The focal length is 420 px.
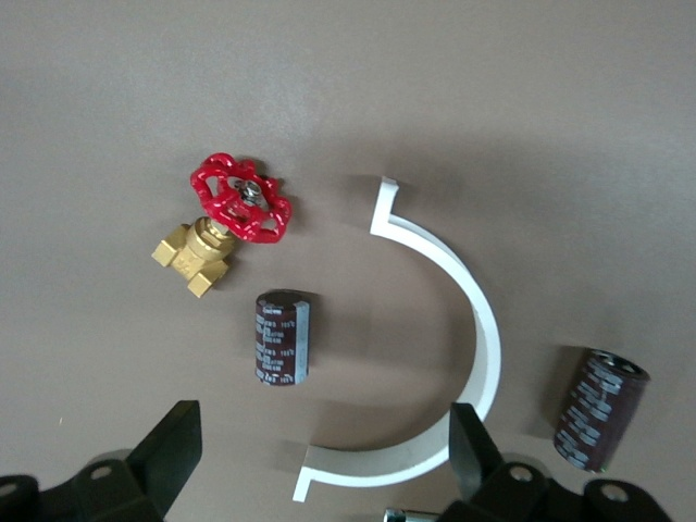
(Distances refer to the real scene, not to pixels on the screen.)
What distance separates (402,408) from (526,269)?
4.40 inches

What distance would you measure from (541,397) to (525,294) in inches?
2.69

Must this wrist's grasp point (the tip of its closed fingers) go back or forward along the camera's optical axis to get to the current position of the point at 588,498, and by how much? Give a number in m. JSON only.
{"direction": "back", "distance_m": 0.068}

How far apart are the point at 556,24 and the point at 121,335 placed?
293mm

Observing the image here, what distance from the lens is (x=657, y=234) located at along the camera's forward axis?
0.22 metres

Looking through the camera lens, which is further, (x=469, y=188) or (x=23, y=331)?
(x=23, y=331)

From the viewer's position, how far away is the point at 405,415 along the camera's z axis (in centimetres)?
26.2

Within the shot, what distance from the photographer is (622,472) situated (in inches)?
10.41

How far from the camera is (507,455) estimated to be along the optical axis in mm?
266

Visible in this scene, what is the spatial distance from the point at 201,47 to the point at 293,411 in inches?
8.40

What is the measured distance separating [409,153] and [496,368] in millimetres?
122

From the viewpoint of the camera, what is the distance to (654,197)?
0.22 meters

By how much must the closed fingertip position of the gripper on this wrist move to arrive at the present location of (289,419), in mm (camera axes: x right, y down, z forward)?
(-29, 36, 104)

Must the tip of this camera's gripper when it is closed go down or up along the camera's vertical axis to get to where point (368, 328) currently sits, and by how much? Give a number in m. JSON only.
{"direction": "up", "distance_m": 0.025}

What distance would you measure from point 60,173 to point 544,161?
0.26 metres

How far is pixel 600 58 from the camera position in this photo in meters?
0.20

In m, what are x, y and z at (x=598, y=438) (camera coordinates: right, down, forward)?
(0.134, 0.094, 0.227)

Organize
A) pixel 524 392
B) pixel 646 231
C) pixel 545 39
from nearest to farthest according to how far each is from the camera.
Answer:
pixel 545 39, pixel 646 231, pixel 524 392

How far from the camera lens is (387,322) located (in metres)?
0.25

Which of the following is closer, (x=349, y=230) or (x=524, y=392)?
(x=349, y=230)

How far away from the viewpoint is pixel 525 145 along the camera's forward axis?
0.703 feet

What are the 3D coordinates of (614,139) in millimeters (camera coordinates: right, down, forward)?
(133, -64, 211)

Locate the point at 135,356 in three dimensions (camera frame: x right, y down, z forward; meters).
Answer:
(-0.135, 0.057, 0.262)

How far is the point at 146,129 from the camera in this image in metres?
0.22

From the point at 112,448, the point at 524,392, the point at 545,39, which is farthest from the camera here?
the point at 112,448

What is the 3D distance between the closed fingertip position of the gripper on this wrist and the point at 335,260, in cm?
9.8

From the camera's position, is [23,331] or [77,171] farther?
[23,331]
